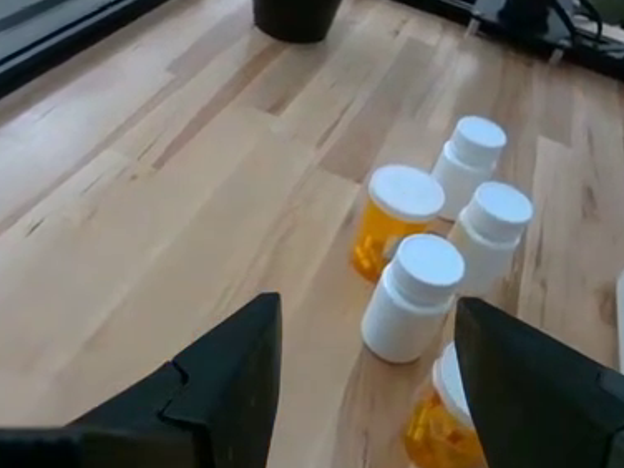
Increasing the gripper's distance from the white cap at (x=407, y=193) requires a lateral move to the left.
To line up with the bottle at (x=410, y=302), the gripper should sidestep right.
Looking at the image, the white cap at (x=407, y=193) is positioned relative to the bottle in this vertical direction: up.
